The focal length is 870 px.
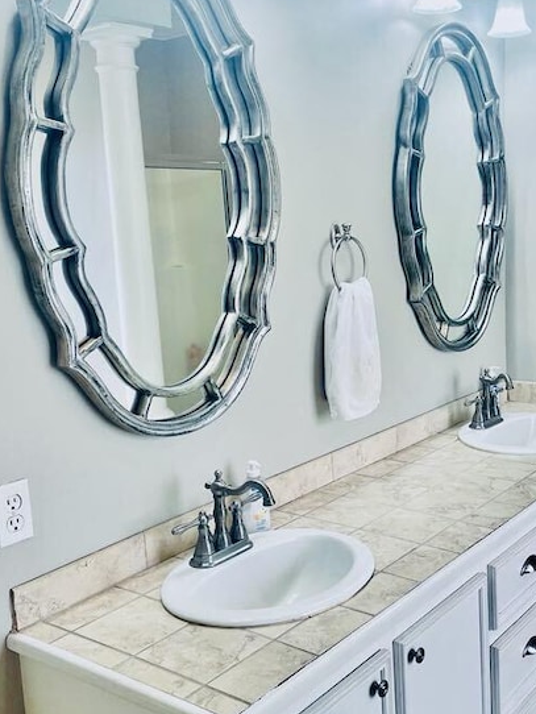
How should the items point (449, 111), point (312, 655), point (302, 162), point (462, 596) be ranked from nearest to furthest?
point (312, 655)
point (462, 596)
point (302, 162)
point (449, 111)

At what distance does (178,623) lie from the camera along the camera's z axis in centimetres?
157

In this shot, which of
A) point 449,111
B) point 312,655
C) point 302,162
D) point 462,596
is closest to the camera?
point 312,655

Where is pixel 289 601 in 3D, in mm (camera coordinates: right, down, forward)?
(46, 529, 1875)

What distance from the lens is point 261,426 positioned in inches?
82.5

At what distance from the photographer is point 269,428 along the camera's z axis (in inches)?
83.4

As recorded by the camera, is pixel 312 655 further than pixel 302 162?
No

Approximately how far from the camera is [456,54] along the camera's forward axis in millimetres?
2719

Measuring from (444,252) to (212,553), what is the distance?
1.39 m

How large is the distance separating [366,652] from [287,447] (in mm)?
742

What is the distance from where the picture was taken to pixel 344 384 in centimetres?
224

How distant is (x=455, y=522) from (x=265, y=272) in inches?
28.3

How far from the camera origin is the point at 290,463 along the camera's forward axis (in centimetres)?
219

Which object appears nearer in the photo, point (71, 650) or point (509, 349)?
point (71, 650)

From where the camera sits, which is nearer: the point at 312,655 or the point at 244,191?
the point at 312,655

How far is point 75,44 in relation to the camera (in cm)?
162

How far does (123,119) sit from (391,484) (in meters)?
1.12

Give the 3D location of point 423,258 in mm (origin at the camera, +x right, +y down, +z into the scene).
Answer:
(466, -294, 2596)

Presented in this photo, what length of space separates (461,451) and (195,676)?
1346mm

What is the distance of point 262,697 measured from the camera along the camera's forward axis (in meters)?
1.31

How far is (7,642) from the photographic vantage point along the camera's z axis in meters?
1.57

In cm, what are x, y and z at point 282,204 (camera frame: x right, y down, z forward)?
(4, -36, 210)

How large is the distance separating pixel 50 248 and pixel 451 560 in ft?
3.24
